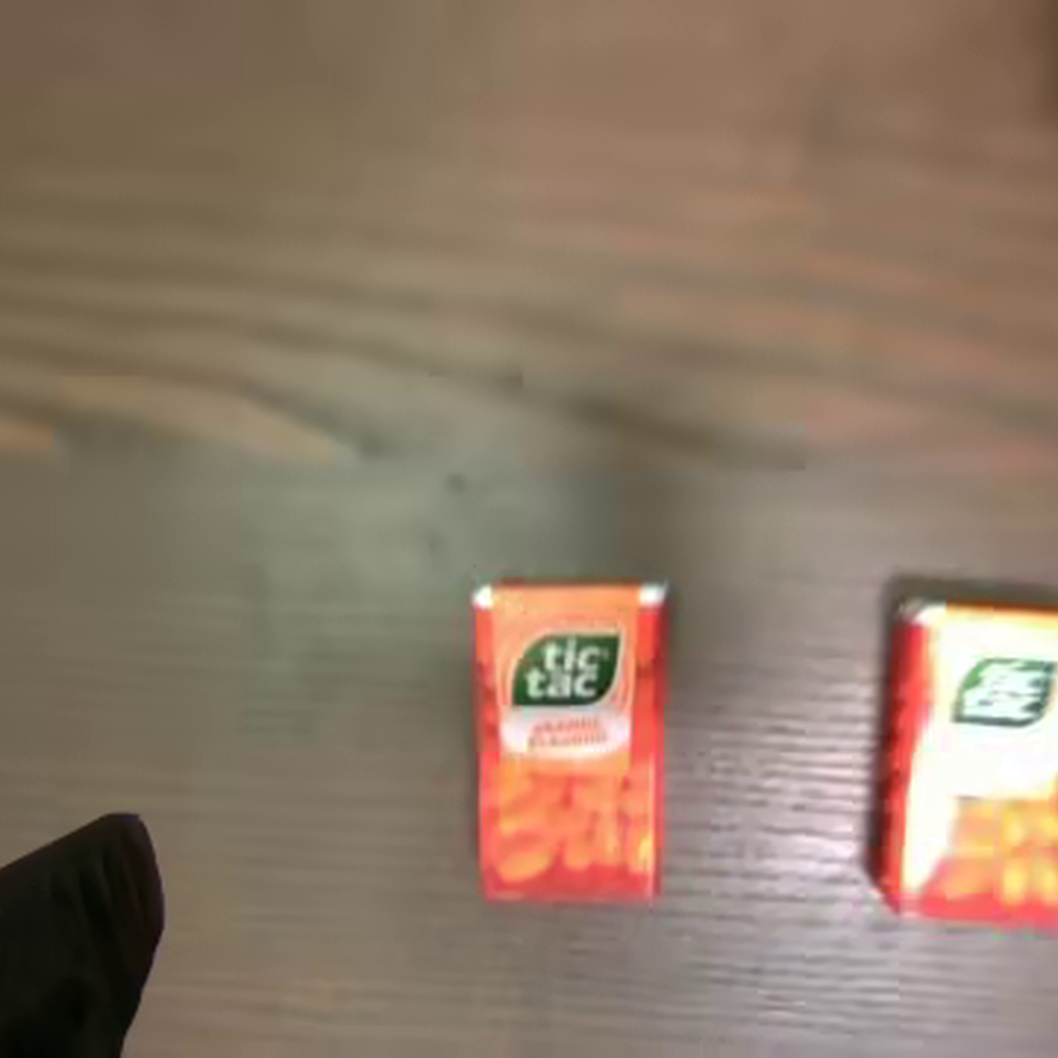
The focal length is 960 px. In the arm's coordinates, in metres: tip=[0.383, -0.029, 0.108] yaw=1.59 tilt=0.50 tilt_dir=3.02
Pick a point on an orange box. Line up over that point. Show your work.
Orange box: at (568, 636)
Spot straight below the gripper: (590, 725)
Offset right in the picture ≈ -0.005 m
Offset up in the picture ≈ 0.018 m
Picture right, in the arm's axes = (cos(yaw), sin(yaw)) = (cos(1.59), sin(1.59)) = (-0.019, 1.000)
Picture up, in the arm's axes = (-sin(yaw), cos(yaw)) = (-1.000, -0.019)
Move = offset right × picture right + offset up × picture up = -0.005 × (-0.019, 1.000) + 0.018 × (-1.000, -0.019) = (-0.018, -0.005) m
Goal = tip + move = (0.383, -0.029) + (-0.018, -0.005) = (0.365, -0.034) m
Distance to move = √((-0.018)² + (-0.005)²) = 0.019 m
Lined up before the move (within 0.02 m)? 0.019 < 0.02, so yes
